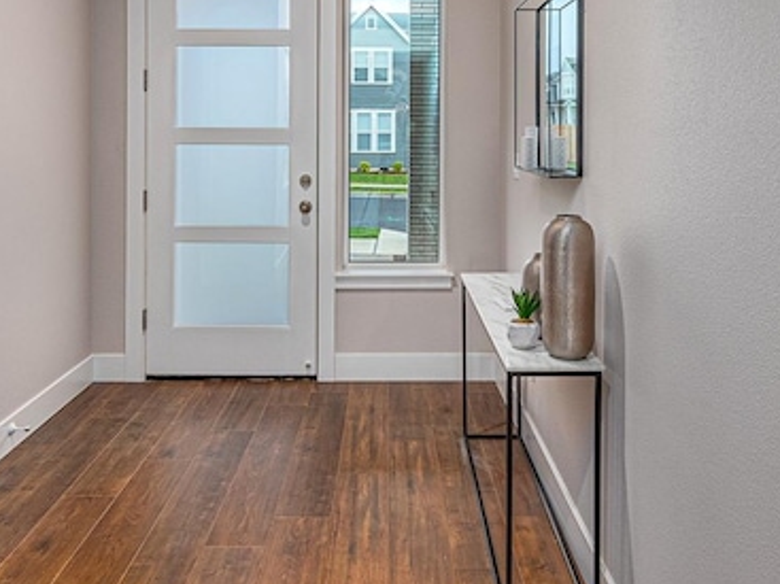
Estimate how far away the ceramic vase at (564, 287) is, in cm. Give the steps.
Endpoints: (568, 214), (568, 361)
Physical span ≈ 37.7 cm
Span in pixels = 361 − 214 = 147 px
Focal length ≈ 1030 px
Distance from the camera = focal length × physical span / span in pixels = 1030 × 37.7 / 147 = 264.2 cm
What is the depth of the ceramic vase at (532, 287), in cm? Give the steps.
Endpoints: (535, 252), (534, 319)
Physical span ≈ 22.2 cm
Span in pixels = √((535 − 534)² + (319 − 252)²) = 67 px
Distance from the camera = focal length × physical span / span in pixels = 1030 × 22.2 / 67 = 341.3 cm
